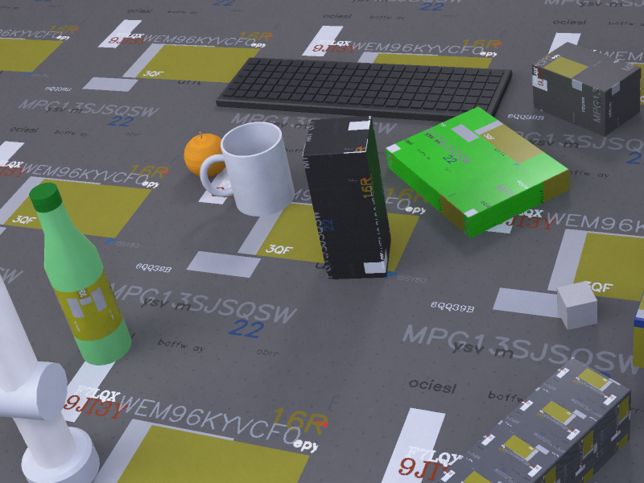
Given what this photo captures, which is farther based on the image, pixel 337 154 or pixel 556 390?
pixel 337 154

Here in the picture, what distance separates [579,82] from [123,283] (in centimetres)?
65.1

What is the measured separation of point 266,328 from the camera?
1.218 metres

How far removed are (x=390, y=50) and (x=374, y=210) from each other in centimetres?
56.1

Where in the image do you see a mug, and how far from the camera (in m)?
[254, 173], 1.346 m

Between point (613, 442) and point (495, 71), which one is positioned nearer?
point (613, 442)

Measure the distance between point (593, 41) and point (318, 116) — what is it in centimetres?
43.8

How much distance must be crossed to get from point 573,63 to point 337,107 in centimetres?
34.4

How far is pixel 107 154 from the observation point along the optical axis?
157.4cm

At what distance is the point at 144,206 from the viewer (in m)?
1.452

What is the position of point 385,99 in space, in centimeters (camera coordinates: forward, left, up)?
(153.4, -9.4, 20.8)

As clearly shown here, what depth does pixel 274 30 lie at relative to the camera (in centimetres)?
179.6

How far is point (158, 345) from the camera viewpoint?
4.023 feet

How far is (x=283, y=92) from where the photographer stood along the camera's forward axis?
1.596 meters

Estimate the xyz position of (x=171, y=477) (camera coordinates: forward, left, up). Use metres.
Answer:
(1.069, 0.153, -0.241)

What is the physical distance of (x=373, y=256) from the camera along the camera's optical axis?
1235 millimetres

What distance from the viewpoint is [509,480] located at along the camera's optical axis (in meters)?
0.912

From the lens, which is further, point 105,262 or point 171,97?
point 171,97
